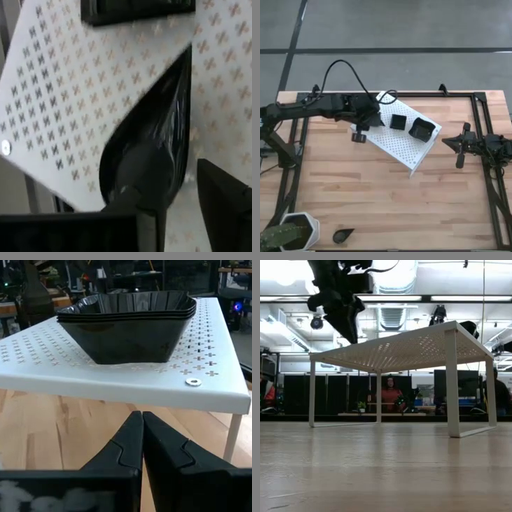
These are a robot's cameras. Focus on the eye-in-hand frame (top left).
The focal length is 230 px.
Between the surface at (67,171) and the black leaf-shaped dish at pixel (151,140), the one lying at greater depth is the surface at (67,171).
The surface at (30,108) has a depth from the camera of nineteen centimetres.
In this photo, of the surface at (49,143) and the surface at (248,55), the one closer to the camera is the surface at (248,55).
Looking at the surface at (97,50) and the surface at (15,42), what sits nearer the lens is the surface at (97,50).
